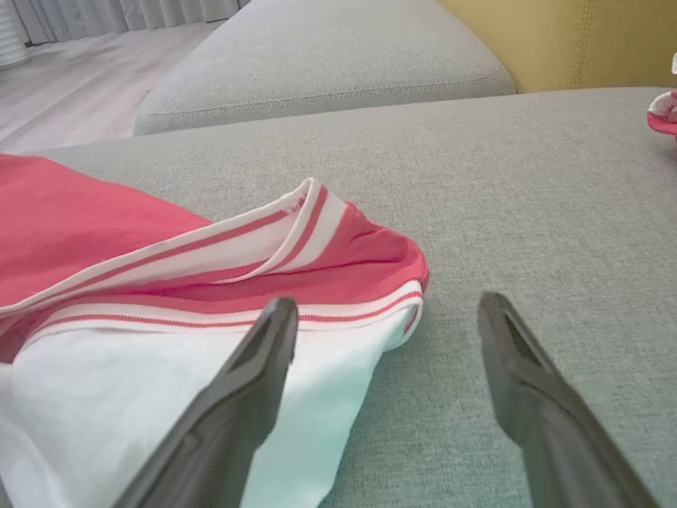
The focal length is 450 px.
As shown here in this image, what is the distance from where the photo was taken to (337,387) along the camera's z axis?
0.146m

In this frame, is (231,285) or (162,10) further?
(162,10)

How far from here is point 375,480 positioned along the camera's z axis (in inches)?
5.66

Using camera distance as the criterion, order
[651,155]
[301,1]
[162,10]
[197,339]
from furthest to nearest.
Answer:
[162,10] → [301,1] → [651,155] → [197,339]

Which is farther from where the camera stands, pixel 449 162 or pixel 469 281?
pixel 449 162

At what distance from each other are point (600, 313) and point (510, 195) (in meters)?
0.094

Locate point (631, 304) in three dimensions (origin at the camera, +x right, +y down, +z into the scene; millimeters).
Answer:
(125, 22, 180)

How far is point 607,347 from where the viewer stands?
16.6 centimetres

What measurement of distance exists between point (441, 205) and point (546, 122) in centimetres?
15.4

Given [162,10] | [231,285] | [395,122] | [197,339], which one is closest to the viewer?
[197,339]

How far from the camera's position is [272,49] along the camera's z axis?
70.6 cm

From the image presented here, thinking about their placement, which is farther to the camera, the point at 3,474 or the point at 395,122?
the point at 395,122

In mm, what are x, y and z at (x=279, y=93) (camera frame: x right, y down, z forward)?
(-78, -216, 623)

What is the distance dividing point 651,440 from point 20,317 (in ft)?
0.782

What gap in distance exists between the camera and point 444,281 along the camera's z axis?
0.203 meters

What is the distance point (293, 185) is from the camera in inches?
11.29

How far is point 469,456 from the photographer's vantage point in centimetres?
14.4

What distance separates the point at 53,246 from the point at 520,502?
0.241m

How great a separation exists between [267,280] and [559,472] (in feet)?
0.472

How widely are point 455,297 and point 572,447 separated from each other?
13.2 cm

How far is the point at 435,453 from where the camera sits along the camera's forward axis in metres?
0.147

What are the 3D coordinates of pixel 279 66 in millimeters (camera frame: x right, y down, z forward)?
(-82, -266, 660)

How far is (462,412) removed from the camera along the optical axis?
0.155 metres
